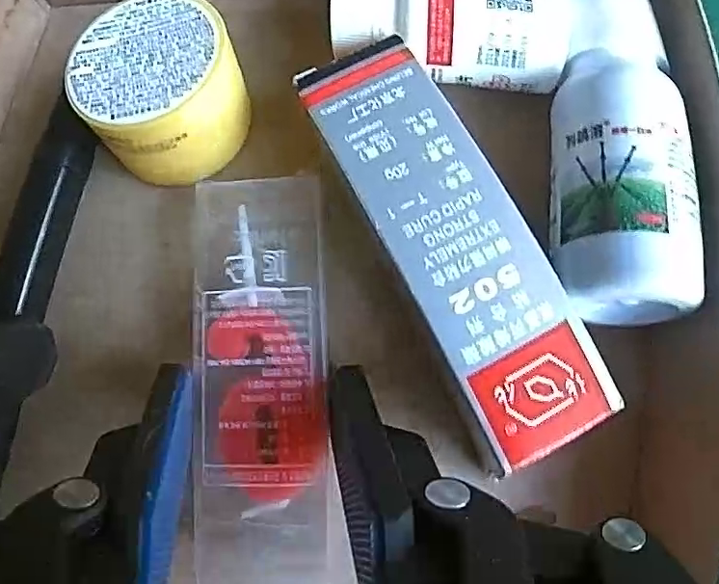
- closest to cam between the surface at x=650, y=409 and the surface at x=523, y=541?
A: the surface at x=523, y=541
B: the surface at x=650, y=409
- A
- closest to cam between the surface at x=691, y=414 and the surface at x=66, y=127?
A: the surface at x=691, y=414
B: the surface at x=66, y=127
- A
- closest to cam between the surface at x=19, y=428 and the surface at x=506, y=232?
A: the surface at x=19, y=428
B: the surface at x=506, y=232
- B
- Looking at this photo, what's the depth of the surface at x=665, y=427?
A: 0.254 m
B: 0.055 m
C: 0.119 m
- C
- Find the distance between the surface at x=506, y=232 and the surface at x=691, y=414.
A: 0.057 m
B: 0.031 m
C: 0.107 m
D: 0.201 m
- A
